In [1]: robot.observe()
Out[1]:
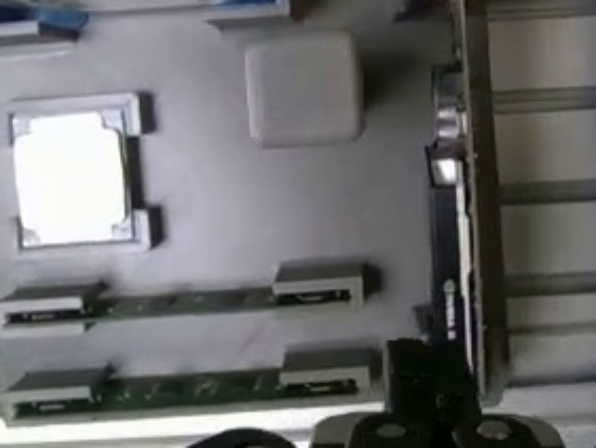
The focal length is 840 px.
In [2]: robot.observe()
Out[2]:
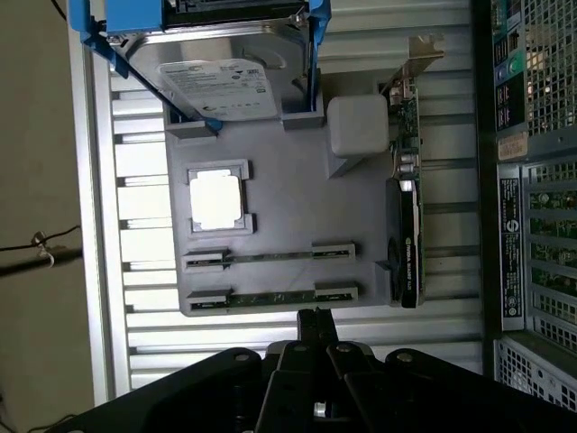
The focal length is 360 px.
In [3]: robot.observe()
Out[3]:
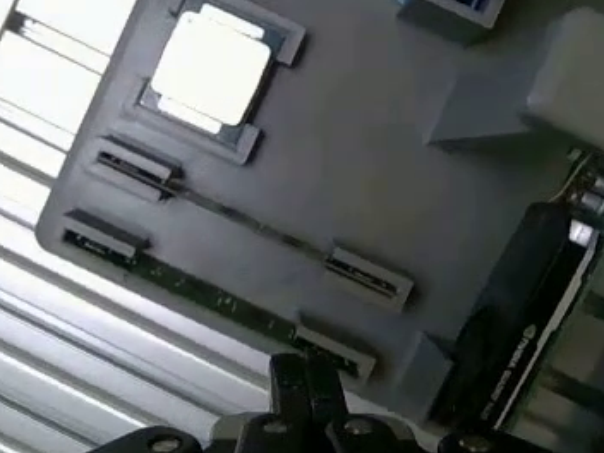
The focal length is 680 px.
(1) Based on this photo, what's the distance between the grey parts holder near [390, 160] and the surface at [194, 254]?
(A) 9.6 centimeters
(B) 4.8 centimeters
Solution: A
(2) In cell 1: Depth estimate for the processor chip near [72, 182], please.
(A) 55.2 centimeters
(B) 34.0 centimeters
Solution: B
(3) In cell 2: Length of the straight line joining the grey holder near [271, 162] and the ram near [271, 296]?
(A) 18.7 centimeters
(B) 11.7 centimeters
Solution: B
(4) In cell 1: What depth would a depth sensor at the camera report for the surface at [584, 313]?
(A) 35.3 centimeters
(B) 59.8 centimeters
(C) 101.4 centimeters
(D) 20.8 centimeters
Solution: A
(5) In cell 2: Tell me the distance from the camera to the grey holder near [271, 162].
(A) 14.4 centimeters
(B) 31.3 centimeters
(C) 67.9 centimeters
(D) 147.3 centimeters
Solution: B
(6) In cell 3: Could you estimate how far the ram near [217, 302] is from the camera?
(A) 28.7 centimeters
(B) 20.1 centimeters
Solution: A
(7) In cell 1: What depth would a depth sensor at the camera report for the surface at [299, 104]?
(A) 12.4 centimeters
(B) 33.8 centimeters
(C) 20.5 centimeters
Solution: C
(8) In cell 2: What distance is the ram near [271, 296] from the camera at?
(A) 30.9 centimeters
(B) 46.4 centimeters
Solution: A
